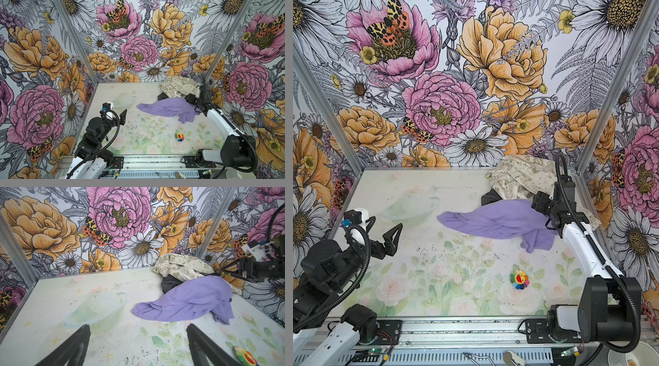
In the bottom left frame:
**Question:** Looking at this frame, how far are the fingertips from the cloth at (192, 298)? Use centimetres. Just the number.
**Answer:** 44.6

